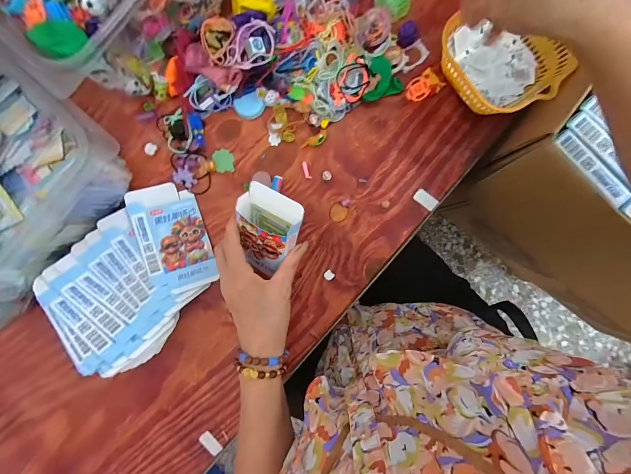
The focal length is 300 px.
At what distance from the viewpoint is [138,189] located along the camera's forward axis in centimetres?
40.5

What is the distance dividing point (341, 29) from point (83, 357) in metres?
0.517

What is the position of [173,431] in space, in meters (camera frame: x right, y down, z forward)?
(-0.194, 0.266, 0.405)

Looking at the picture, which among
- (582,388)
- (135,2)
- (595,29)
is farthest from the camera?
(135,2)

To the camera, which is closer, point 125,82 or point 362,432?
point 362,432

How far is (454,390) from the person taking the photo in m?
0.218

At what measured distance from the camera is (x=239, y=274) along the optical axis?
306mm

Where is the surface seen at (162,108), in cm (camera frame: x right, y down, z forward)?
(-21.4, -18.1, 41.6)

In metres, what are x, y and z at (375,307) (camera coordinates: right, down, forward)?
(0.091, 0.107, 0.447)

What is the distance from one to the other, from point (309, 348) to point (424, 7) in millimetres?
498

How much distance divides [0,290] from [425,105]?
0.581 m

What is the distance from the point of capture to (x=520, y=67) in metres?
0.388

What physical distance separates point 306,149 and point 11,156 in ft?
1.215

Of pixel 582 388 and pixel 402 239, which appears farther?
pixel 402 239

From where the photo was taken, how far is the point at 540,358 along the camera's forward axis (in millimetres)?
231

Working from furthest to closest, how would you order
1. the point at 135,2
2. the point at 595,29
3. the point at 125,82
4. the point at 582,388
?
the point at 125,82 > the point at 135,2 > the point at 595,29 > the point at 582,388

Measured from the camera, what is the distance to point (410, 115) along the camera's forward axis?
1.322 feet

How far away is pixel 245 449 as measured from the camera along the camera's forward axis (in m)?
0.312

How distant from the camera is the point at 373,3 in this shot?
0.415m

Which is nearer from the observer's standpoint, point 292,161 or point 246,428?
point 246,428

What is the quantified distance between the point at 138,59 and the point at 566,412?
527 millimetres

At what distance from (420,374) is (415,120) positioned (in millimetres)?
318

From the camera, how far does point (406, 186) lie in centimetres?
40.3
